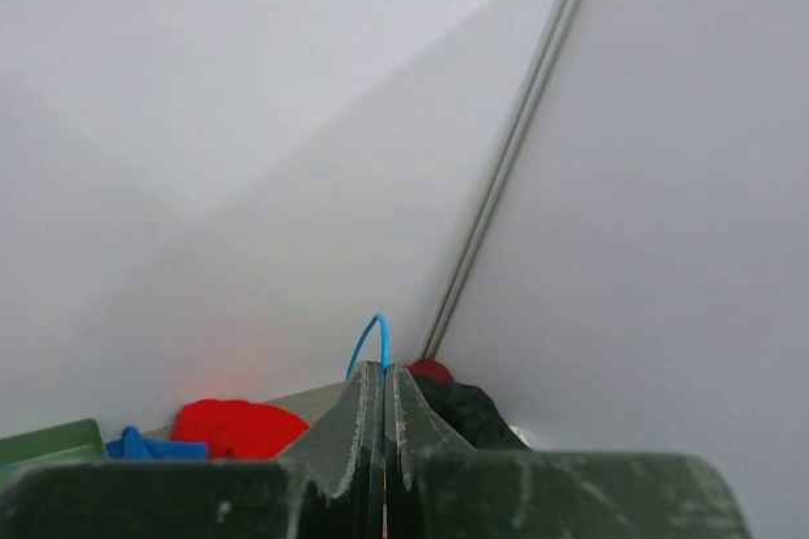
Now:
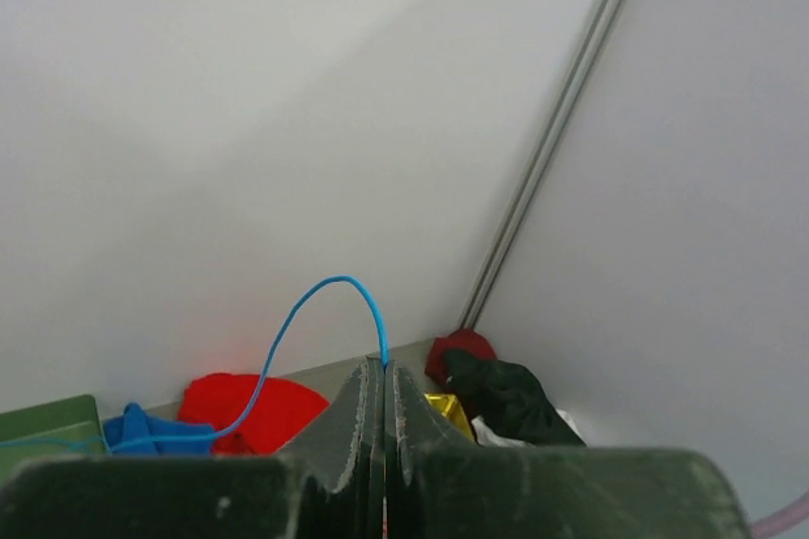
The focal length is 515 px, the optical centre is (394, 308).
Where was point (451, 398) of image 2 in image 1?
hidden
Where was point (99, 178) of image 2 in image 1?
[120, 226]
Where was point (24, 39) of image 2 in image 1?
[75, 119]
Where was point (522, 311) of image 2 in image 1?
[476, 339]
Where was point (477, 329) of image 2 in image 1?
[437, 358]
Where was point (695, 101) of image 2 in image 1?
[606, 163]
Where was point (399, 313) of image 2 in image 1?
[368, 344]
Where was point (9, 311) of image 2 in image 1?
[32, 341]
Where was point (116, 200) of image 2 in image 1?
[132, 244]
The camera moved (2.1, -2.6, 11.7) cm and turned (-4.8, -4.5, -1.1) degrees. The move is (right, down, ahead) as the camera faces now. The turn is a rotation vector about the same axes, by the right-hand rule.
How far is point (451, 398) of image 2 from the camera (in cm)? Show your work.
Same point in image 1: hidden, so can't triangulate
Depth ≈ 88.1 cm
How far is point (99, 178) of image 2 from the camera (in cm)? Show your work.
Same point in image 1: (120, 226)
Lens distortion: small
Corrected for the turn = (120, 226) rotated by (4.8, 4.5, 1.1) degrees = (168, 180)
Disparity in x = 168 - 99 = 69 px
Pixels from centre = 168 - 394 = -226 px
Depth = (focal length · move right - pixels from centre · move ahead) / disparity = (515 · 2.1 - (-226) · 11.7) / 69 = (1081.5 - (-2644.2)) / 69 = 3725.7 / 69 = 54.0 cm
